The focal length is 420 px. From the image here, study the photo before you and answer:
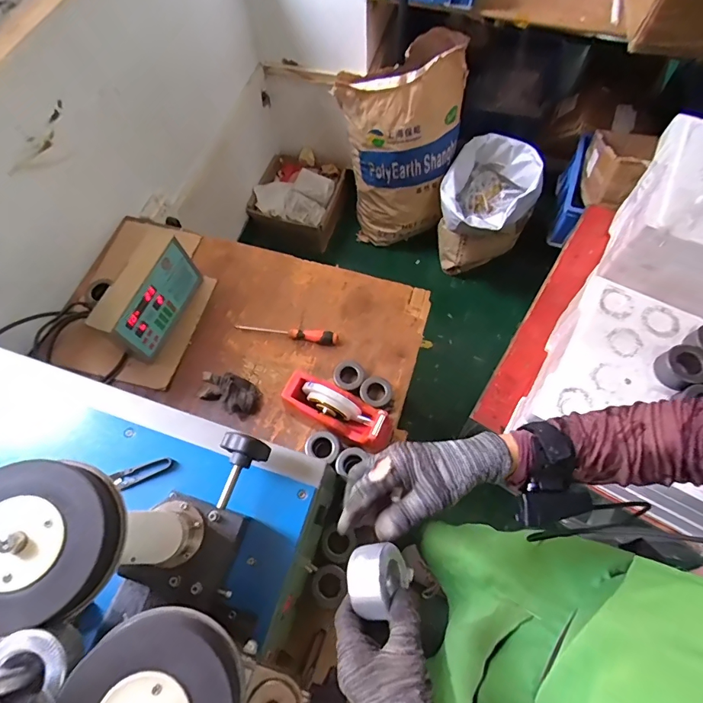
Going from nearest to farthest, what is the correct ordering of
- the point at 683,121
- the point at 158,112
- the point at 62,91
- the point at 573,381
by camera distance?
1. the point at 573,381
2. the point at 683,121
3. the point at 62,91
4. the point at 158,112

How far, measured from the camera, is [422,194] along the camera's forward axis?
4.823 feet

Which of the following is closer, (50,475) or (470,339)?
(50,475)

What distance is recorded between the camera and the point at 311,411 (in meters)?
0.746

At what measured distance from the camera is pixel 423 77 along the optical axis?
1.163 metres

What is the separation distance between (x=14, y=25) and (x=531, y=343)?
110.9 centimetres

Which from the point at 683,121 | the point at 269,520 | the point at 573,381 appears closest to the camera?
the point at 269,520

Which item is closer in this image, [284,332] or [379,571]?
[379,571]

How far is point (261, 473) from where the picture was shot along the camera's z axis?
0.594 meters

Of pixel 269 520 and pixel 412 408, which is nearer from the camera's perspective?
pixel 269 520

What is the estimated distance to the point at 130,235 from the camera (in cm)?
100.2

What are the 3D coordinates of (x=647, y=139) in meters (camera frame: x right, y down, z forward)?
(0.934, -0.667, 1.332)

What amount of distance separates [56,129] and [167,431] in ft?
2.188

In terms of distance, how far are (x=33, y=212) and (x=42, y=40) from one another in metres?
0.304

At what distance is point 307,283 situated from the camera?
3.089ft

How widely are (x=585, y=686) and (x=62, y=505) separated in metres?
0.420

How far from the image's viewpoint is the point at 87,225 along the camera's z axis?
36.79 inches

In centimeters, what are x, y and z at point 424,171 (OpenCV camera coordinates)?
(24.0, -59.3, 139.5)

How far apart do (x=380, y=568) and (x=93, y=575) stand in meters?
0.246

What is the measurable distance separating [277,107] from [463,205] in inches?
29.85

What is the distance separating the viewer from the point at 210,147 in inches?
53.66

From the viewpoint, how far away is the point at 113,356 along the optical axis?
906mm

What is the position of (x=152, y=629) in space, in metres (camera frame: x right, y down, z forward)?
(-0.157, 0.220, 0.334)
